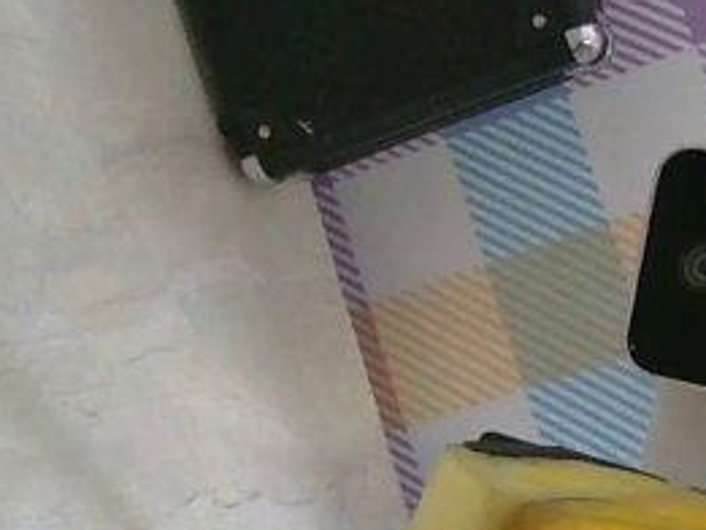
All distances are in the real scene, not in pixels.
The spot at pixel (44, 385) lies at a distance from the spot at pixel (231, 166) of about 8.4 in.
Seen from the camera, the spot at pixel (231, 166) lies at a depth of 23.6 in.
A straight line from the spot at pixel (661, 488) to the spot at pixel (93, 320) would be 13.8 in long.
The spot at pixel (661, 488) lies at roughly 5.2 in from the camera.
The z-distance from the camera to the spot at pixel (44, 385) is 16.4 in.
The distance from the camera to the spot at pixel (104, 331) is 18.0 in.
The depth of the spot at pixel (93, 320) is 17.8 in.
